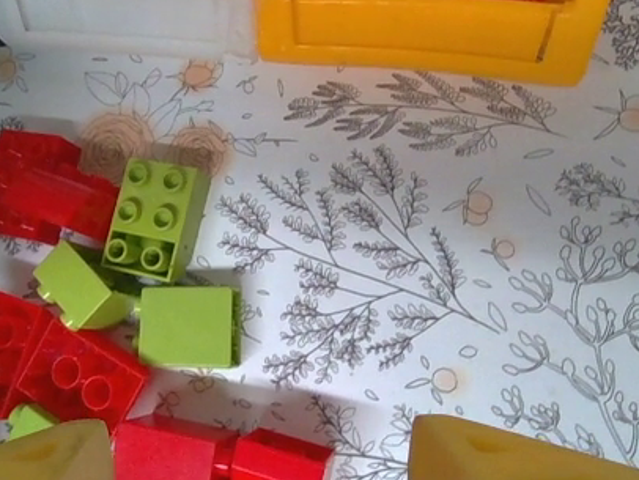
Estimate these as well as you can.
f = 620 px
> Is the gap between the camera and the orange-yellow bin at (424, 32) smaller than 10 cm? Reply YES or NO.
NO
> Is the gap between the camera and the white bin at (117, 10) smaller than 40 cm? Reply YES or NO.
YES
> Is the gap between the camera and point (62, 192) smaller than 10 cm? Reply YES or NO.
NO
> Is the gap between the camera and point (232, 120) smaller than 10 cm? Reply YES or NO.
NO
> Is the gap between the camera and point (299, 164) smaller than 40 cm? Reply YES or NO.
YES
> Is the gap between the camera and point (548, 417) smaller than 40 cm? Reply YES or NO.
YES
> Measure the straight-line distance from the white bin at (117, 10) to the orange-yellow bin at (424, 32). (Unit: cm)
12.2 cm
